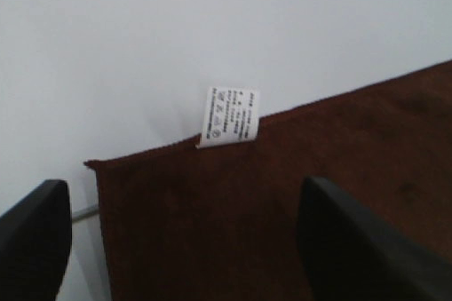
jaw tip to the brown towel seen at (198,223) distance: 9 cm
